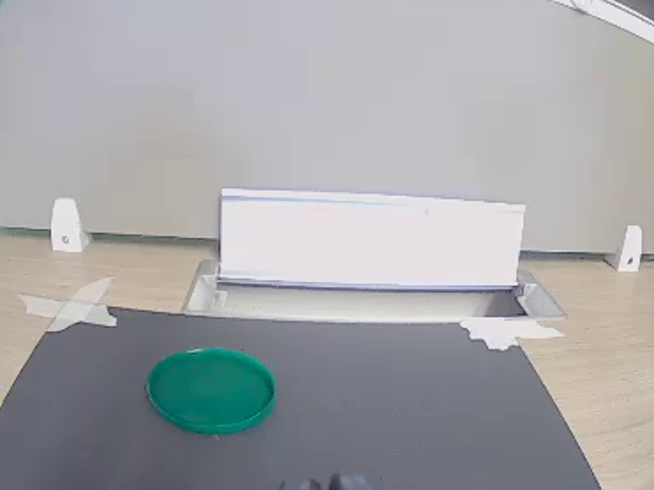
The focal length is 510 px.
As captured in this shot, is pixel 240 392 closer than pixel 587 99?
Yes

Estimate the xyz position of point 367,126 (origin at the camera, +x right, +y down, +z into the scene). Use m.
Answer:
(0.039, -0.115, 0.476)

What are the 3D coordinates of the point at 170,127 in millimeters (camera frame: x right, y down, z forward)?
(-156, -115, 463)

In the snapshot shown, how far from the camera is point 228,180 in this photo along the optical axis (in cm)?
49.0

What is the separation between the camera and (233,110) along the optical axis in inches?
18.16

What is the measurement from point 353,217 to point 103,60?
312mm

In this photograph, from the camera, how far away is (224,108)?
459 millimetres

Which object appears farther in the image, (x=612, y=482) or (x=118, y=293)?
(x=118, y=293)

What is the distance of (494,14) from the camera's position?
0.428 m

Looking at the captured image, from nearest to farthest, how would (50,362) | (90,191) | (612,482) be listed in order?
(612,482), (50,362), (90,191)

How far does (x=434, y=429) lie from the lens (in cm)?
29.1

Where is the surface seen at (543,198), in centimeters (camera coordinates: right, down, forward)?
(24.3, -5.1, 51.6)

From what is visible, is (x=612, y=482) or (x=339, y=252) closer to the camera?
(x=612, y=482)

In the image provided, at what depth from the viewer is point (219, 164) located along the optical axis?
0.483 m

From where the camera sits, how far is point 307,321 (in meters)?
0.406

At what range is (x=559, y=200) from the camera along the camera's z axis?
518 millimetres

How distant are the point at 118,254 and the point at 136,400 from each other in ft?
0.804

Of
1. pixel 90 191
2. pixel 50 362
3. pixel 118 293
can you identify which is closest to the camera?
pixel 50 362

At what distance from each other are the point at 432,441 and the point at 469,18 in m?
0.385

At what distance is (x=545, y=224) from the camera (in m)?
0.529

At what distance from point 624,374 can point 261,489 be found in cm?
30.9

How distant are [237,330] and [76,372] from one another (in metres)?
0.143

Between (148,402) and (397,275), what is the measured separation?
29.9cm
